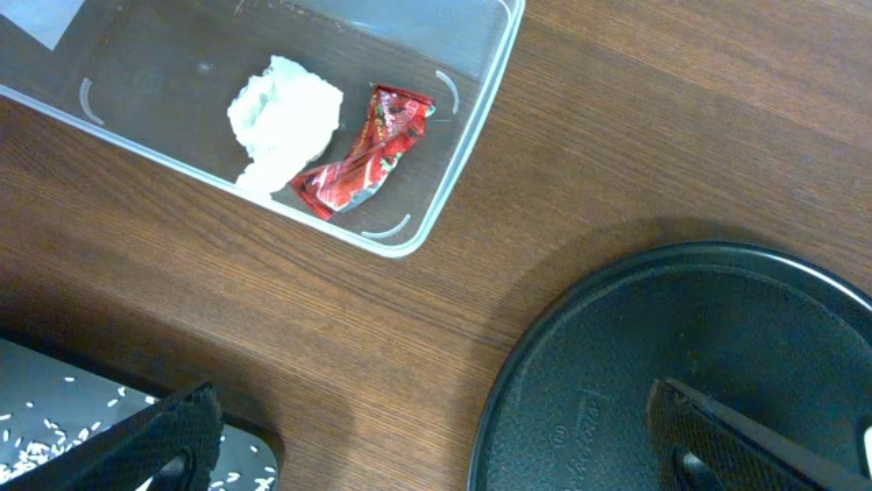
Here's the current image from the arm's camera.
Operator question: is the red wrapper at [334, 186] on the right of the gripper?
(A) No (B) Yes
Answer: A
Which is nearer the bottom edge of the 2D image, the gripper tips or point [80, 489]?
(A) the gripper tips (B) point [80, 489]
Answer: B
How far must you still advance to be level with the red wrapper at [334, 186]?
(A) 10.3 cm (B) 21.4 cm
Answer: B
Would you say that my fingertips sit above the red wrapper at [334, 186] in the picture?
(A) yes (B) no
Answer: B
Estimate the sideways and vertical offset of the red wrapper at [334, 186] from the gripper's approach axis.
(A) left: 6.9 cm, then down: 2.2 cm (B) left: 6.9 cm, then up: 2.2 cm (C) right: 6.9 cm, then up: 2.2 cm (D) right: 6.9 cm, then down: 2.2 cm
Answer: A
